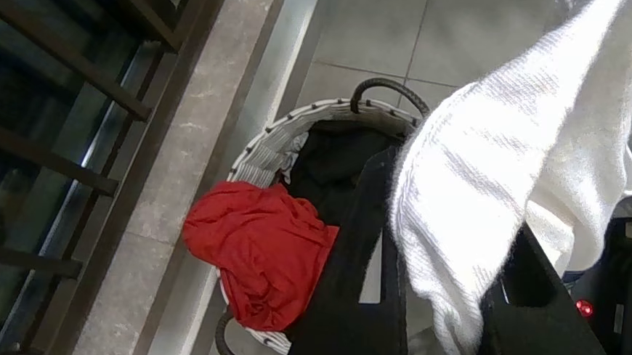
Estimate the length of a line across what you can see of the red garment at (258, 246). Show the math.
Actual span ≈ 15.9 cm
Opposite edges: (224, 286), (300, 199)
Apparent span = √((300 - 224)² + (286 - 199)²) = 116 px
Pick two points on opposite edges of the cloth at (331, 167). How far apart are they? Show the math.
Actual span ≈ 14.1 cm
Opposite edges: (308, 200), (363, 124)
Apparent span = √((363 - 308)² + (200 - 124)²) = 94 px
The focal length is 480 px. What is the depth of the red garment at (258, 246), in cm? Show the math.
Depth = focal length × actual span / apparent span = 480 × 15.9 / 116 = 65.8 cm
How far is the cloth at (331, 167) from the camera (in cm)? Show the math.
Depth = focal length × actual span / apparent span = 480 × 14.1 / 94 = 72.0 cm
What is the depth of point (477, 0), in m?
1.13
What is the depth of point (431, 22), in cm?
113.0
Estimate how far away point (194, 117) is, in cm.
81.5
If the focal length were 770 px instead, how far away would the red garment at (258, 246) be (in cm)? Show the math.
Depth = focal length × actual span / apparent span = 770 × 15.9 / 116 = 105.5 cm
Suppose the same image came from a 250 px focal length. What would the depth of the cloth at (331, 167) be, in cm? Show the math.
Depth = focal length × actual span / apparent span = 250 × 14.1 / 94 = 37.5 cm
